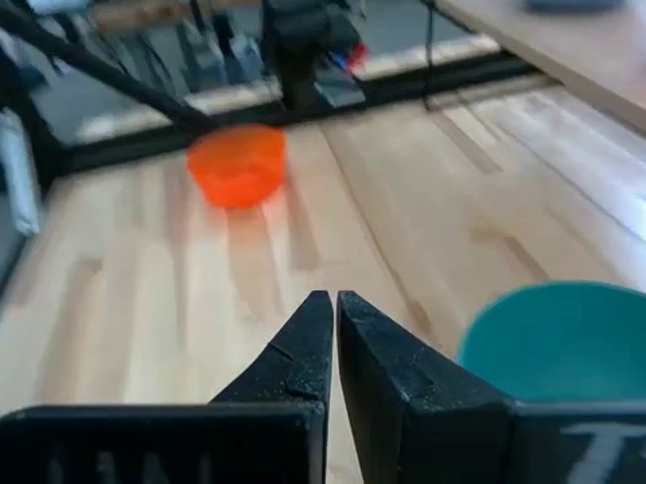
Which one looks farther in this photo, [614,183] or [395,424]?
[614,183]

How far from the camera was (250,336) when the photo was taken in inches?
13.98

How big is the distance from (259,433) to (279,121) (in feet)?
1.99

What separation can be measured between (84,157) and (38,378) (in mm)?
352

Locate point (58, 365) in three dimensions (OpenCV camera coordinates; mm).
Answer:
(-221, 103, 352)

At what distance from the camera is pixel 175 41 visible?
105.40 inches

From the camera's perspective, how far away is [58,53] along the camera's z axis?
1.613 feet

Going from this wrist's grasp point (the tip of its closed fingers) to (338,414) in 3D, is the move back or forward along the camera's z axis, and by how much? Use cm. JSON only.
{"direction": "forward", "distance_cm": 19.0}

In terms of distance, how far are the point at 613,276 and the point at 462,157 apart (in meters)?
0.21

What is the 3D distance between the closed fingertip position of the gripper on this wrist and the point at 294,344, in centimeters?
3.5

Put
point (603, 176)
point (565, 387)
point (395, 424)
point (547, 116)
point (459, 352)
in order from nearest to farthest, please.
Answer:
point (395, 424) < point (459, 352) < point (565, 387) < point (603, 176) < point (547, 116)

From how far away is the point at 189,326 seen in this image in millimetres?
370

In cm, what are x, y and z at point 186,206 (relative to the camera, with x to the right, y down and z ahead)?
(-16.0, -4.2, 50.4)

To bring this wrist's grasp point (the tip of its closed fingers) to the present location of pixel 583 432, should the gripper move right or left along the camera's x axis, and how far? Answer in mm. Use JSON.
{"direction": "right", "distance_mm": 17}

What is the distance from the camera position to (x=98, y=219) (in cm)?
50.3

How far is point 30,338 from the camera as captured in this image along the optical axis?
0.38 meters

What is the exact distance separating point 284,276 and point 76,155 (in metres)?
0.40

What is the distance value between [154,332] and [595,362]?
32.7cm

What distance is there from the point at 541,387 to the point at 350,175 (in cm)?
30.2

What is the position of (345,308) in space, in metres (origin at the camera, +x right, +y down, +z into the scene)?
(0.005, 0.014, 0.093)

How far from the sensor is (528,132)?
1.766ft

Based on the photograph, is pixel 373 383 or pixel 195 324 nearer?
pixel 373 383

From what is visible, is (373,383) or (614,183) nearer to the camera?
(373,383)

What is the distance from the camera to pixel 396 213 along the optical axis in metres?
0.45

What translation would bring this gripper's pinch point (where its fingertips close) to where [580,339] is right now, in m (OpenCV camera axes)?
(0.157, 0.043, 0.173)

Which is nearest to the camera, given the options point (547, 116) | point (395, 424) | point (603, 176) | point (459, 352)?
point (395, 424)

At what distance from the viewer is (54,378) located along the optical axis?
343mm
